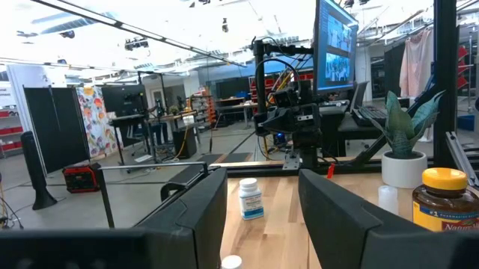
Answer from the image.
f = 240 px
the white bottle at 250,193 forward offset from the fingertips along the tool axis (mm):
336
